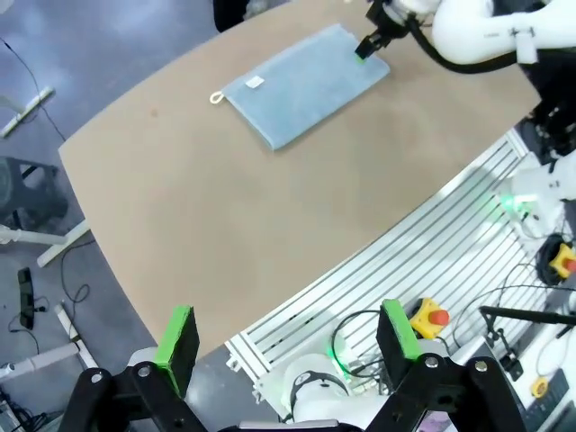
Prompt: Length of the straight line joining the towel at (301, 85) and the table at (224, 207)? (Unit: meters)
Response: 0.316

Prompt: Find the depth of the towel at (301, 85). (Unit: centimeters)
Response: 67.9

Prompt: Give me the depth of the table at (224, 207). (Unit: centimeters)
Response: 64.4

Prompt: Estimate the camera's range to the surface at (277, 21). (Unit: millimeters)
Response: 704

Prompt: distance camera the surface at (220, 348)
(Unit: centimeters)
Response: 144.9

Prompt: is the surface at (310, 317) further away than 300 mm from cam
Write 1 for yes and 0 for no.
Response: 1

